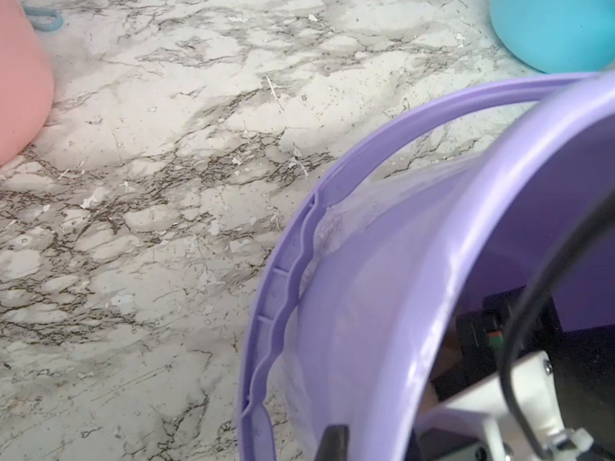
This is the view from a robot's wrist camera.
### Along the viewing direction, how far away is the point at [89, 351]? No need to be exact.
I'd estimate 29 cm.

### Tell me how far into the scene the point at [70, 17] sits, measured from the camera. No need to be exact.
Maybe 42 cm.

### how far is it the point at [16, 386] to the point at [4, 419]
No need to be exact.
It's about 2 cm.

### i need the depth for the point at [71, 412]
No need to be exact.
Somewhere near 28 cm.

### Where along the depth axis is the point at [16, 386], counting from the camera? No need to be exact.
Looks like 28 cm.

### So how far away from us is the point at [322, 110] in this picture? No need to be exact.
The camera is 39 cm from the point at [322, 110].

